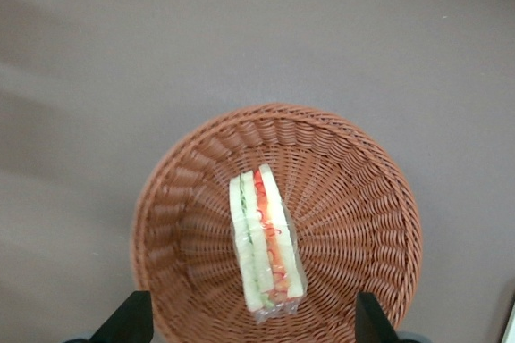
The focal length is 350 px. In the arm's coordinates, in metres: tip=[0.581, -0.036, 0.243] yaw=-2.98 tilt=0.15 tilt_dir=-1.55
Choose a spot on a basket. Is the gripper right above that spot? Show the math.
Basket: at (348, 197)
Going straight down, the gripper lands at: (264, 245)
Offset right in the picture ≈ 0.092 m
Offset up in the picture ≈ 0.035 m
Picture right, in the arm's axes = (cos(yaw), sin(yaw)) = (cos(-2.98), sin(-2.98)) = (-0.987, -0.161)
Picture up, in the arm's axes = (-sin(yaw), cos(yaw)) = (0.161, -0.987)
Move = offset right × picture right + offset up × picture up = 0.092 × (-0.987, -0.161) + 0.035 × (0.161, -0.987) = (-0.085, -0.049) m
Goal = tip + move = (0.581, -0.036) + (-0.085, -0.049) = (0.496, -0.085) m
Distance to move = √((-0.085)² + (-0.049)²) = 0.098 m
Lined up (within 0.02 m)? 0.098 ≥ 0.02, so no
